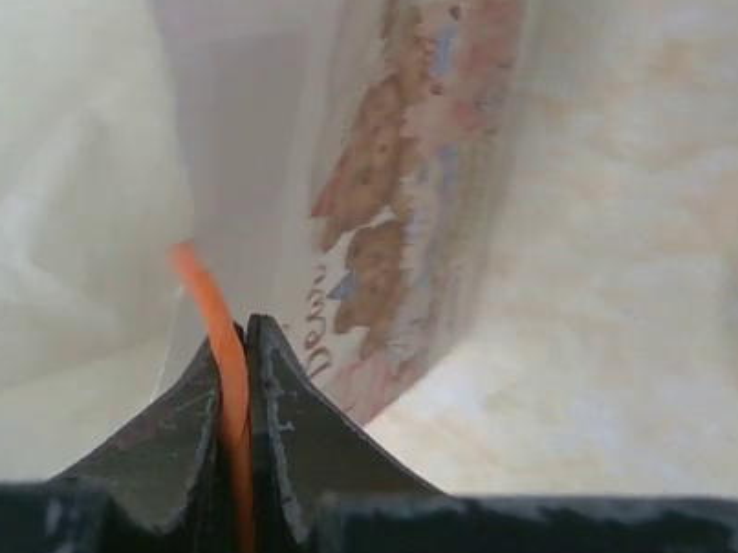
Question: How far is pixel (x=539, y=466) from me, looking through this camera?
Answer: about 0.446 meters

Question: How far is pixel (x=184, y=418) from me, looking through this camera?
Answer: about 0.093 meters

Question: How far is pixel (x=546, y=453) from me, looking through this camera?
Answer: about 0.442 meters

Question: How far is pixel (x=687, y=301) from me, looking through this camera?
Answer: about 0.387 meters

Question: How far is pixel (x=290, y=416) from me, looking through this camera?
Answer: about 0.095 meters

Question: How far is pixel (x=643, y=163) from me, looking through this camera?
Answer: about 0.375 meters

